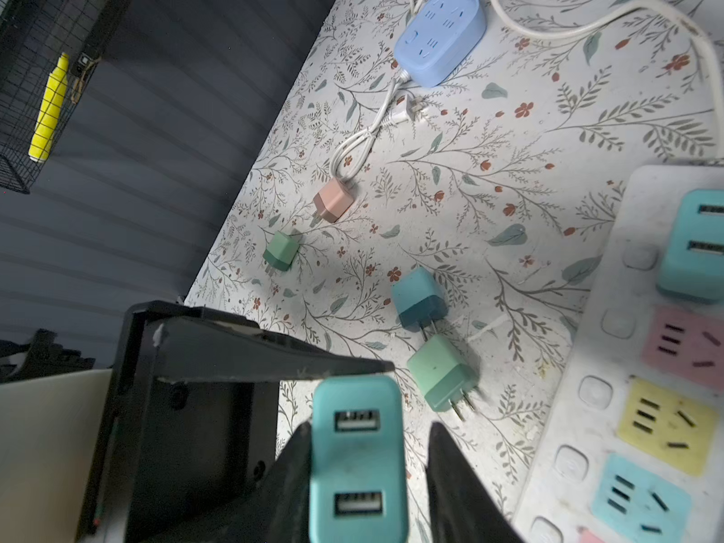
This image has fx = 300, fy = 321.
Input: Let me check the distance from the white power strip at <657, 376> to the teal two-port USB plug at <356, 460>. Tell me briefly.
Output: Straight line: 7.3 inches.
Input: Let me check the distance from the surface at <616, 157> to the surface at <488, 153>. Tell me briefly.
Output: Straight line: 4.2 inches.
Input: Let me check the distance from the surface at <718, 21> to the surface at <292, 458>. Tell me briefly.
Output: Straight line: 15.0 inches.
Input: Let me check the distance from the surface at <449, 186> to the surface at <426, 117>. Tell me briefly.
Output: Straight line: 4.2 inches.
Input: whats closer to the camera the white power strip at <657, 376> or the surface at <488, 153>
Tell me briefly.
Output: The white power strip at <657, 376> is closest.
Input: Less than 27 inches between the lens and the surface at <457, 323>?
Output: Yes.
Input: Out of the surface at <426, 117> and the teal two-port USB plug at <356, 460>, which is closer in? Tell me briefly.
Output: Closer: the teal two-port USB plug at <356, 460>
